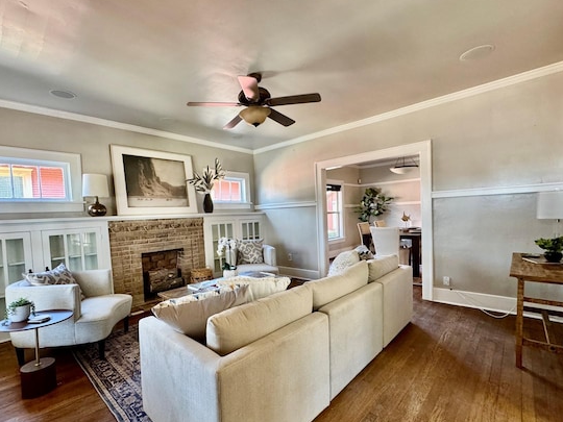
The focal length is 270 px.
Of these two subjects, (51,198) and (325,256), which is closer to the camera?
(51,198)

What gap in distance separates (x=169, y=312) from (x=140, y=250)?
290cm

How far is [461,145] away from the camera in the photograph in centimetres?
370

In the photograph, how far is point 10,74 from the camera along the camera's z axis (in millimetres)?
2512

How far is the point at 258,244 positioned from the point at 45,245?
9.71ft

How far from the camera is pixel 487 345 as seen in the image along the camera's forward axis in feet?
8.68

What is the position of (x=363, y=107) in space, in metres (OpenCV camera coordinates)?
(1.12, -1.42, 3.98)

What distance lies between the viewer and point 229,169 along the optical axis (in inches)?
220

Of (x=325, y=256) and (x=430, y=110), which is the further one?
(x=325, y=256)

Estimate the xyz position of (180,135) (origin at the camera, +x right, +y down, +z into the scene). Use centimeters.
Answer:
(-177, -129, 474)

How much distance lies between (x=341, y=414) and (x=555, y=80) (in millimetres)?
3939

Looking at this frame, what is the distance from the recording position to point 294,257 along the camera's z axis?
18.2 ft

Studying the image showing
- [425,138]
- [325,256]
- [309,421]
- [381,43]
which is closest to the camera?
[309,421]

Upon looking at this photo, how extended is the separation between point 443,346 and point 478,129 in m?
2.63

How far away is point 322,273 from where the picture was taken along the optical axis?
5.16 metres

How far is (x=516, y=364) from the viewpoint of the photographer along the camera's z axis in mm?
2275

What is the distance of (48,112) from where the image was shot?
132 inches

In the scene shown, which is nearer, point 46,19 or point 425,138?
point 46,19

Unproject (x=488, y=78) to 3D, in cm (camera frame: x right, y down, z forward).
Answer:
(233, -148, 334)

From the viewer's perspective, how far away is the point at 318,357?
5.51ft

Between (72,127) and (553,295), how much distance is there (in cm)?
614

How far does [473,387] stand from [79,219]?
14.4ft

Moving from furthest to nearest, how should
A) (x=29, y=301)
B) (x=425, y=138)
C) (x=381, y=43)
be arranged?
1. (x=425, y=138)
2. (x=381, y=43)
3. (x=29, y=301)
